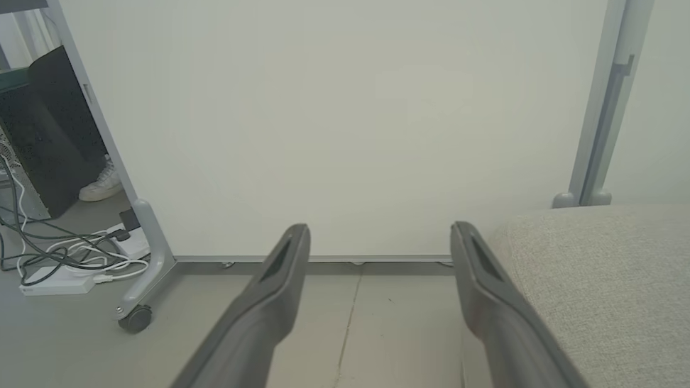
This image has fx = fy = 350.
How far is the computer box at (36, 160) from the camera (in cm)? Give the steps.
Actual size ≈ 48.2 cm
Endpoints: (0, 84), (62, 213)
Size in pixels = √((62 - 0)² + (213 - 84)²) = 143 px
Depth = focal length · actual size / size in pixels = 350 · 48.2 / 143 = 118.0 cm
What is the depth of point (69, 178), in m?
1.319
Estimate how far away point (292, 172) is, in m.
0.737
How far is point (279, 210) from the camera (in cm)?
78.4
